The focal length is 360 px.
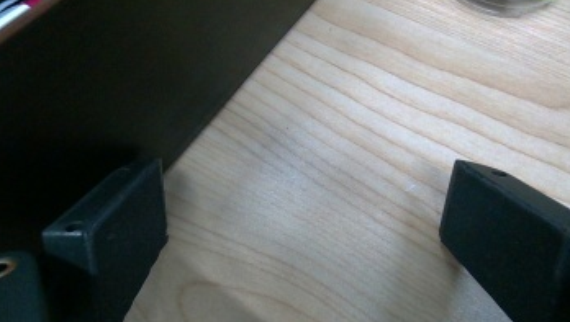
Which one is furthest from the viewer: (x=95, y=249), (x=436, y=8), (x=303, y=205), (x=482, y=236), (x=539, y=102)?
(x=436, y=8)

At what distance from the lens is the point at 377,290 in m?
0.095

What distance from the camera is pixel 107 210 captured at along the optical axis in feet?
0.194

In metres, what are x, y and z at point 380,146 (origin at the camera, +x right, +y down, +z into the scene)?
(0.031, -0.005, 0.116)

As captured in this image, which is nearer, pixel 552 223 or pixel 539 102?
pixel 552 223

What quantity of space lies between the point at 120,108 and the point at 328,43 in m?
0.088

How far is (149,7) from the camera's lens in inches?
2.73

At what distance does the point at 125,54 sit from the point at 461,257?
0.289 ft

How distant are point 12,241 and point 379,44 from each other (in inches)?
5.07

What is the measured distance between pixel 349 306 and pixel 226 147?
2.32 inches

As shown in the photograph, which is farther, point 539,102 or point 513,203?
point 539,102

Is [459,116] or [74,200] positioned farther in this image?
[459,116]

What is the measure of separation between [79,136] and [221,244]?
1.87 inches

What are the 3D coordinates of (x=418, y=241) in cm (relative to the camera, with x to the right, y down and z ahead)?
(3.8, 2.3, 10.2)

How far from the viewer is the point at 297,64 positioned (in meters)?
0.132

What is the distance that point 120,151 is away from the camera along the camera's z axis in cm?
7.8

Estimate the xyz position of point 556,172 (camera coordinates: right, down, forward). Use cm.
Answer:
(8.4, 0.4, 11.4)

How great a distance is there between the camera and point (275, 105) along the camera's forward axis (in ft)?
0.403

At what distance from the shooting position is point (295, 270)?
0.317 feet

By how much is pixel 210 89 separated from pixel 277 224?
4.5 cm

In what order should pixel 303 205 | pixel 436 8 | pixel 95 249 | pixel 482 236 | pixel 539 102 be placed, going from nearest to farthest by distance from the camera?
1. pixel 95 249
2. pixel 482 236
3. pixel 303 205
4. pixel 539 102
5. pixel 436 8

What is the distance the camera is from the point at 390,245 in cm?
10.1

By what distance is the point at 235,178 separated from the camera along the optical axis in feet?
0.357
